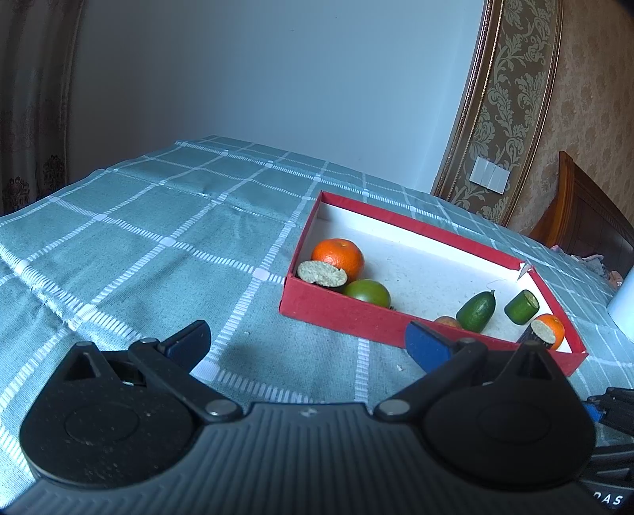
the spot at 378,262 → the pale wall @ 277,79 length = 0.678 m
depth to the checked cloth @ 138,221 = 0.254 m
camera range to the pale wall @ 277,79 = 0.730 m
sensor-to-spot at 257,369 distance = 0.158 m
